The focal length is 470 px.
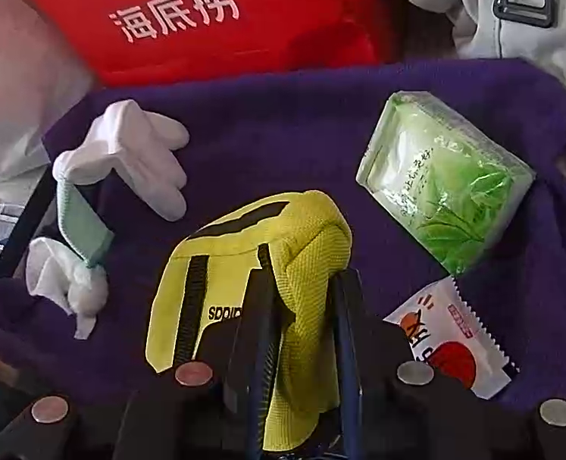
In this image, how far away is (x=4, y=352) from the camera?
23.1cm

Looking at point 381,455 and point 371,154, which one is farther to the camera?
point 371,154

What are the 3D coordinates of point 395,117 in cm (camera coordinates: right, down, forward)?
(5.1, -5.1, 20.3)

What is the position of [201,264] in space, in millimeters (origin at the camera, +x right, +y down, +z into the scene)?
(-29, 13, 163)

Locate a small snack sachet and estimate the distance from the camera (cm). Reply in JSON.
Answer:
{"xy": [452, 346], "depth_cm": 16.5}

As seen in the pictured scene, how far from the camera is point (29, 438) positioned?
0.199ft

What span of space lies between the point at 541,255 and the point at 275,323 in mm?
118

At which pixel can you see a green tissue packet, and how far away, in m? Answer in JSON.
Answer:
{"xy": [445, 187], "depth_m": 0.183}

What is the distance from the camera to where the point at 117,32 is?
282mm

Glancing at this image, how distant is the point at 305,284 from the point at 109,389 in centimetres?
16.1

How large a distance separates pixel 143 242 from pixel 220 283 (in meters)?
0.152

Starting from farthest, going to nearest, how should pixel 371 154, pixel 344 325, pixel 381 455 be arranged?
pixel 371 154 > pixel 344 325 > pixel 381 455

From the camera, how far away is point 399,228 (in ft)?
0.731

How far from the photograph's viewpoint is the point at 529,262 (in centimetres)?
16.7

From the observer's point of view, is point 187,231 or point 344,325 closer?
point 344,325

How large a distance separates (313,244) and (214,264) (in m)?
0.049

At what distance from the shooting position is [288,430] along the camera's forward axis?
0.114 m

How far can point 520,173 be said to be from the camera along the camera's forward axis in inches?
6.49

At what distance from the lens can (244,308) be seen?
0.326 feet

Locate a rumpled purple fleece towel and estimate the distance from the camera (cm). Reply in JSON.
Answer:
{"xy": [294, 119], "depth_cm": 27.5}
